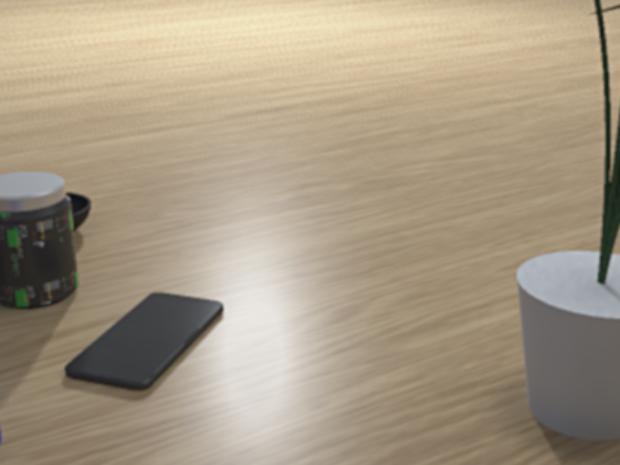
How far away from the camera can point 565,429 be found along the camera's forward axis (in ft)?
2.105

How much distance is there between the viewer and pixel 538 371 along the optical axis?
2.097 ft

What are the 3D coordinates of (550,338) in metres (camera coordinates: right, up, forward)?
(0.162, -0.072, 0.616)

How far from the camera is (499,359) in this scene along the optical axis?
29.33 inches

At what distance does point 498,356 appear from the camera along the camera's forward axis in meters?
0.750

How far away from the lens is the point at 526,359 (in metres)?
0.654

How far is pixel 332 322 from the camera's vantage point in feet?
2.650

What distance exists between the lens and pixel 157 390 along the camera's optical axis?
0.697 meters

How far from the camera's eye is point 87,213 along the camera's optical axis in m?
0.996

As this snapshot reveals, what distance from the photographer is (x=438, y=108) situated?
61.77 inches
